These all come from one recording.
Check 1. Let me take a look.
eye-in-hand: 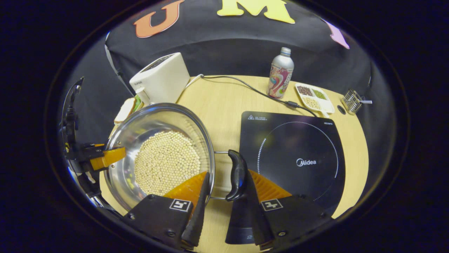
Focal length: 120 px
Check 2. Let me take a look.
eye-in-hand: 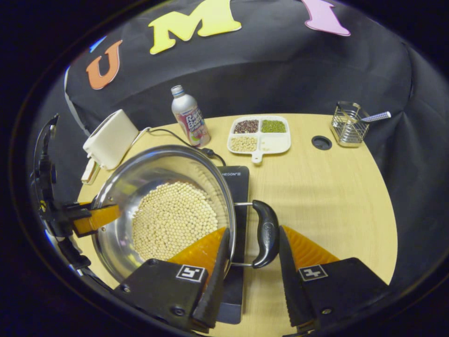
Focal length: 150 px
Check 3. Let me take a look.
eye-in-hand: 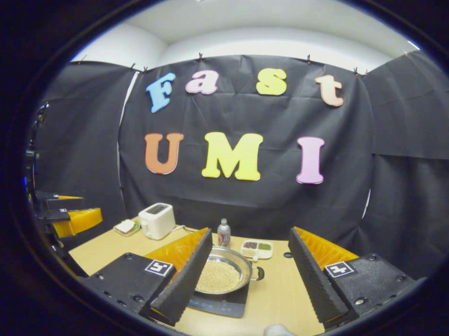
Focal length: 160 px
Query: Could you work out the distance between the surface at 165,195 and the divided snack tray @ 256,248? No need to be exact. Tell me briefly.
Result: The distance is about 28 inches.
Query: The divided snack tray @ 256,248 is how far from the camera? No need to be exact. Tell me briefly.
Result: 26 inches, roughly.
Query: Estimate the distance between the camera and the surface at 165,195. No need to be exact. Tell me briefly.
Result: Around 40 inches.
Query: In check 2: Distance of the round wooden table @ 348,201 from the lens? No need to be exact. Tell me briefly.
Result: Maybe 8 inches.
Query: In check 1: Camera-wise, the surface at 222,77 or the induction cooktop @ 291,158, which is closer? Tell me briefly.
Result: Should be the induction cooktop @ 291,158.
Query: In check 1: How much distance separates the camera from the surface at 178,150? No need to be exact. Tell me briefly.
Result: I'd say 9 inches.
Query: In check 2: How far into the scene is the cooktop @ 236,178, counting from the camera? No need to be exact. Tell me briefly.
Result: It's 10 inches away.
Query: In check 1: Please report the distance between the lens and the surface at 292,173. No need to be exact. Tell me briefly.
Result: Around 7 inches.
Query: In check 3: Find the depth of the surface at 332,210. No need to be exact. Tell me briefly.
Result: That's 28 inches.
